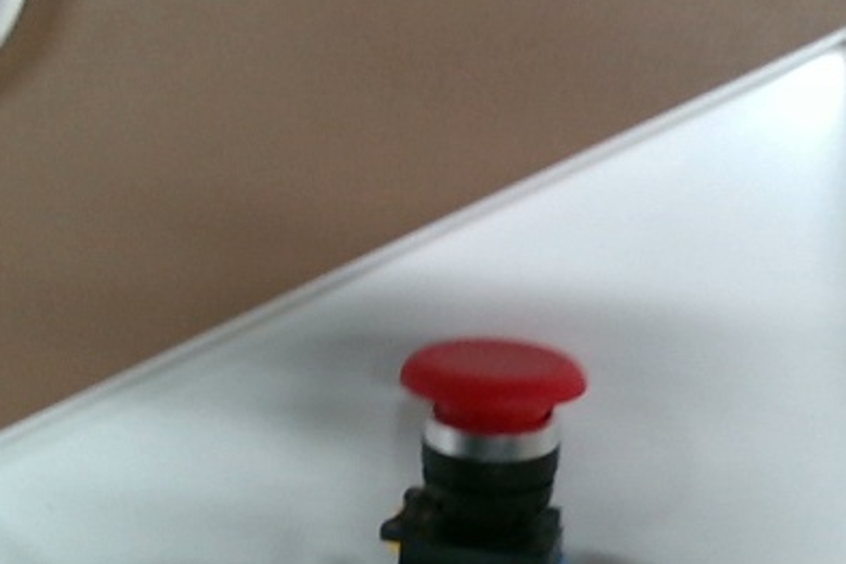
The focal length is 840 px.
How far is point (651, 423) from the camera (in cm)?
20.6
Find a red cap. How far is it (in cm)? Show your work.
Pixel: (483, 384)
Endpoints: (405, 386), (584, 386)
Apparent span = 584 - 405 = 179 px
Real span ≈ 4.0 cm
Distance = focal length · real span / apparent span = 840 · 4.0 / 179 = 18.8 cm
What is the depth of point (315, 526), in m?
0.220
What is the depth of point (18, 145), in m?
0.350
